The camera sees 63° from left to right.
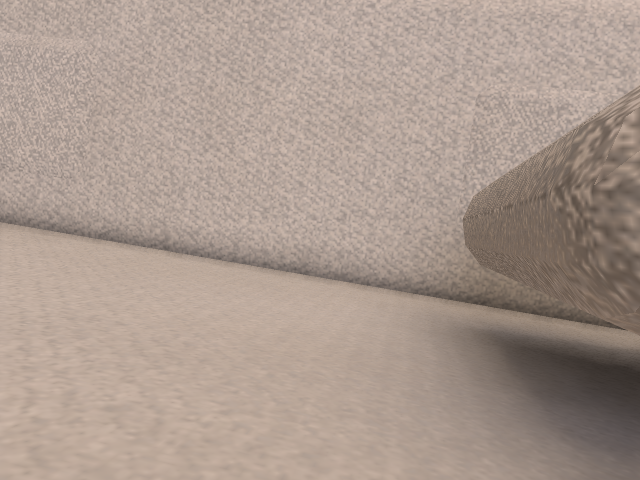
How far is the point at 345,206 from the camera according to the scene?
2.131ft

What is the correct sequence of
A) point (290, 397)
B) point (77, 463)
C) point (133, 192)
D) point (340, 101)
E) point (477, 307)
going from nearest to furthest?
point (77, 463) → point (290, 397) → point (477, 307) → point (340, 101) → point (133, 192)

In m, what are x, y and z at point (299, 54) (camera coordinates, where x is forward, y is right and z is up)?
(0.658, -0.026, 0.234)

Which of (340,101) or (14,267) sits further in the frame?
(340,101)

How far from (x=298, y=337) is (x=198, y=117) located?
45.4 centimetres

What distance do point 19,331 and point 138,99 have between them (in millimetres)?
523

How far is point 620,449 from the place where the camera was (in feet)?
0.674

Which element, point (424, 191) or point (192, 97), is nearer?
point (424, 191)

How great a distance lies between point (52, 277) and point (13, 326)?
14.8cm

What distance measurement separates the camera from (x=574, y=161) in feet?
0.489

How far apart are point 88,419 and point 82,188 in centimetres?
62.1

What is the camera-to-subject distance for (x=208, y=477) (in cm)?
13.7

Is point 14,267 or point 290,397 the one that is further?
point 14,267

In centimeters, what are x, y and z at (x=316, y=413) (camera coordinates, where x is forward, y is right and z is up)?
(19.4, -0.1, -6.5)

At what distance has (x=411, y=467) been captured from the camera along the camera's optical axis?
16.1cm

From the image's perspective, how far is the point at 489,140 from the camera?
61.4 centimetres

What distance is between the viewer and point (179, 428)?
16.4 cm

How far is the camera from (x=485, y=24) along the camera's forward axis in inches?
24.33

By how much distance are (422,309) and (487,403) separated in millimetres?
276

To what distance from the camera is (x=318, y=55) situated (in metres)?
0.654

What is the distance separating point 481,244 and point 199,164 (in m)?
0.452

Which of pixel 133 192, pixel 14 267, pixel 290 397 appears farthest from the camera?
pixel 133 192

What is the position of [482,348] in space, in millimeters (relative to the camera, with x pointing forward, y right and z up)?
(365, 114, -76)
